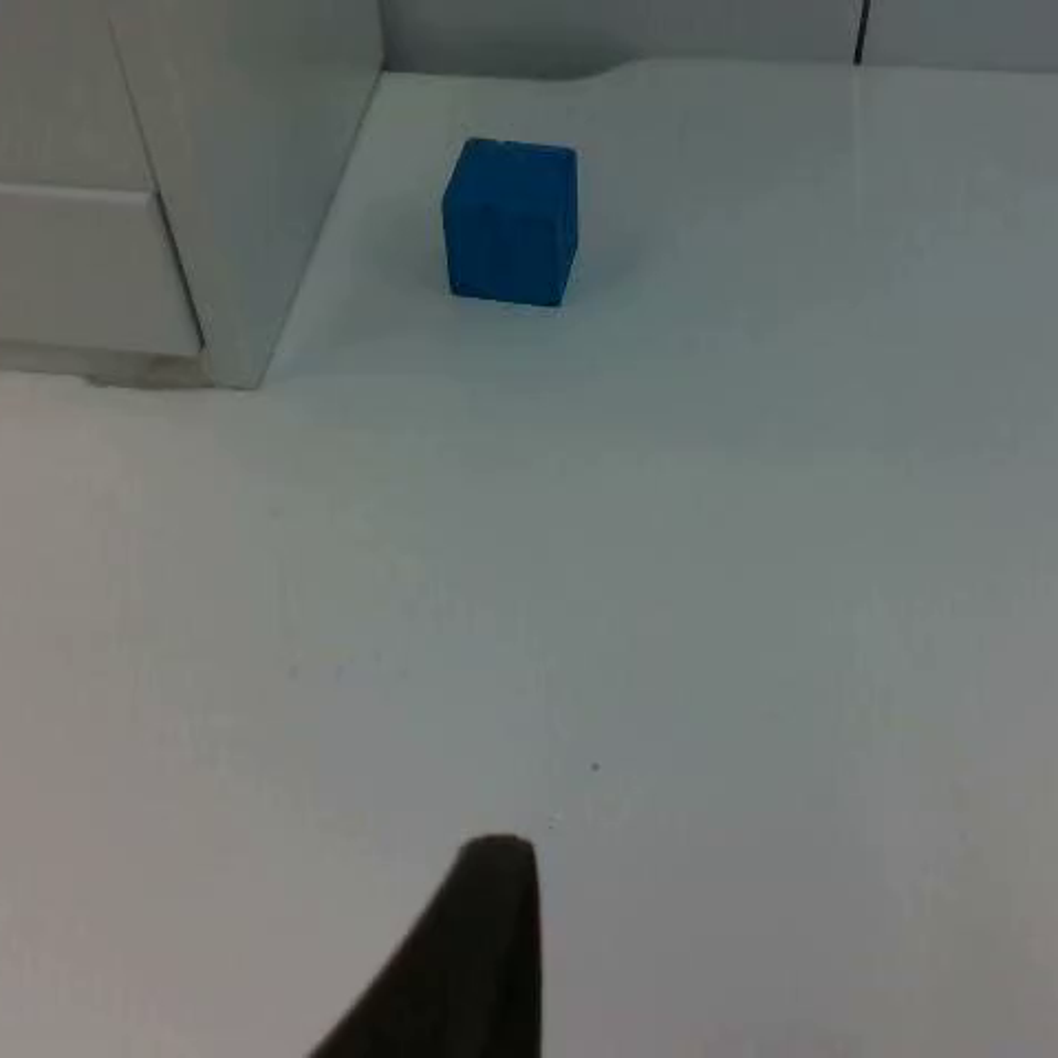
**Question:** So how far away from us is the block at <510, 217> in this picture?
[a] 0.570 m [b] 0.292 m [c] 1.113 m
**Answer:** [a]

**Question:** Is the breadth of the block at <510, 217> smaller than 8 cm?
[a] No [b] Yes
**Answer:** [b]

